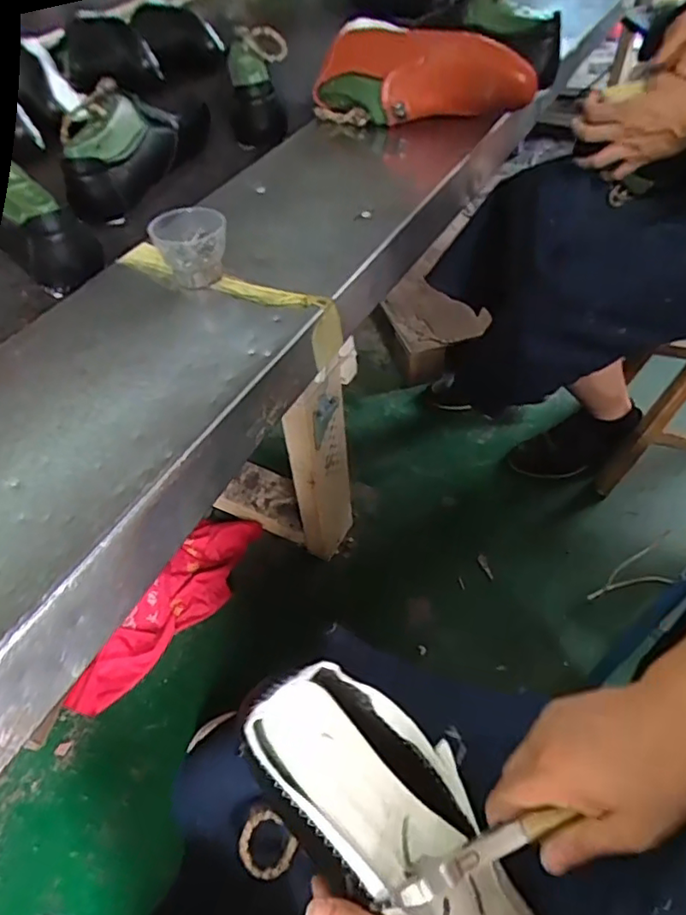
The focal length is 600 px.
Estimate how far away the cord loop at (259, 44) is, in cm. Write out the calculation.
Edge pixels: (237, 26), (282, 61)
Actual span ≈ 7.5 cm
Span in pixels = √((282 − 237)² + (61 − 26)²) = 57 px
Distance = focal length × actual span ÷ span in pixels = 600 × 7.5 ÷ 57 = 78.9 cm
